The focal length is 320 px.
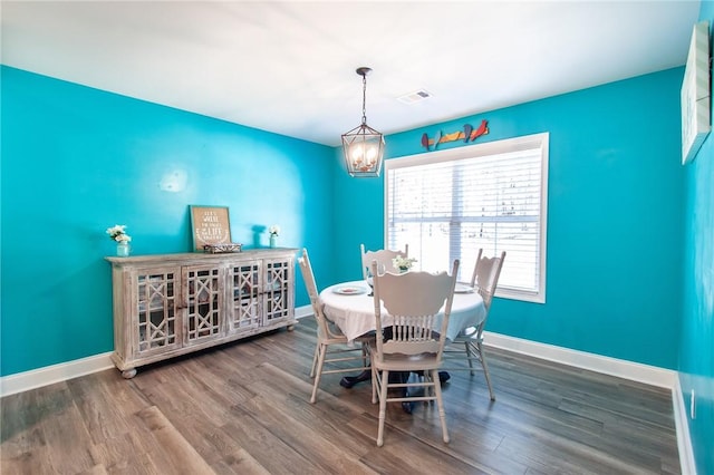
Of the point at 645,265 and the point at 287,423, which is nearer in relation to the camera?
the point at 287,423

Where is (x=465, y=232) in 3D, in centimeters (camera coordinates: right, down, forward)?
(127, -6, 368)

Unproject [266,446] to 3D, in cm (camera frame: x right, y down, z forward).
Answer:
(-55, 125, 189)

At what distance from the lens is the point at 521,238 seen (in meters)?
3.28

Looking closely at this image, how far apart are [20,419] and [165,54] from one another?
2718 mm

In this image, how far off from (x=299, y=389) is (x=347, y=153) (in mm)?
1932

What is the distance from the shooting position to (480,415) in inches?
85.7

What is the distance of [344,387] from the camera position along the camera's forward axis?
259cm

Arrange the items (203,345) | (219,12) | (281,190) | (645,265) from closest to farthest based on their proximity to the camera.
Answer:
(219,12) → (645,265) → (203,345) → (281,190)

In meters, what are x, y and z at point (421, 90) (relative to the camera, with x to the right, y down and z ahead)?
(0.59, -1.36, 2.92)

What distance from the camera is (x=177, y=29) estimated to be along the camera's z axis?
2.01m

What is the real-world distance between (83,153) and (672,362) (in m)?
5.23

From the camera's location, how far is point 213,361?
308 cm

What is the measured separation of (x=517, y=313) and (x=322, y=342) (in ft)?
6.93

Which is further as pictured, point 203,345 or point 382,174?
point 382,174

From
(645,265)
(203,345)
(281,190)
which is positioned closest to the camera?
(645,265)

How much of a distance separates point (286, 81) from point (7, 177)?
229cm

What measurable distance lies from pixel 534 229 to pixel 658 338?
4.20 feet

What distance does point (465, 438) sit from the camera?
1.94 m

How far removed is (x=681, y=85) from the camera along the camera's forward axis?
8.02ft

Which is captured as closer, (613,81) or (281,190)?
(613,81)

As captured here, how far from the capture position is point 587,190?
2863mm

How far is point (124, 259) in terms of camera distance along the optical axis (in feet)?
8.84
